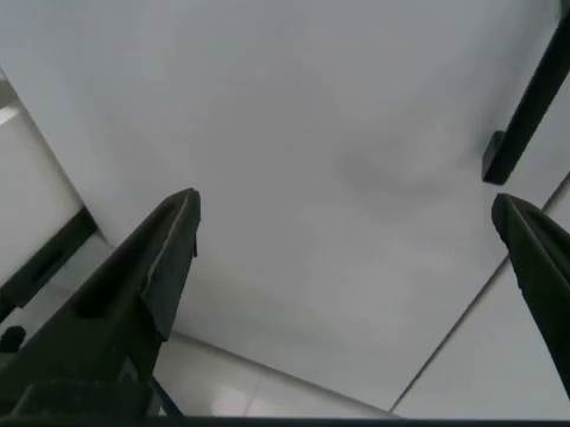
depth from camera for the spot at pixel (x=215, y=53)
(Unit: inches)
around 8.5 inches
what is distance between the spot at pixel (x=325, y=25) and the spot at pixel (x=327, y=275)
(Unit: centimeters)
around 21.7 centimeters
